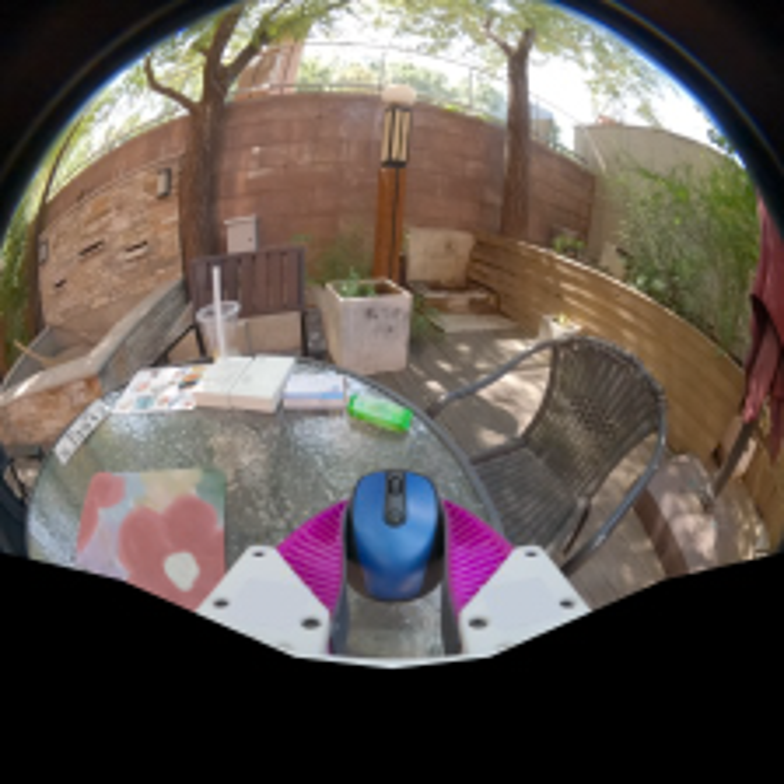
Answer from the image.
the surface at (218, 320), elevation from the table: 0.10 meters
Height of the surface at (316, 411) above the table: 0.00 meters
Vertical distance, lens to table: 0.29 meters
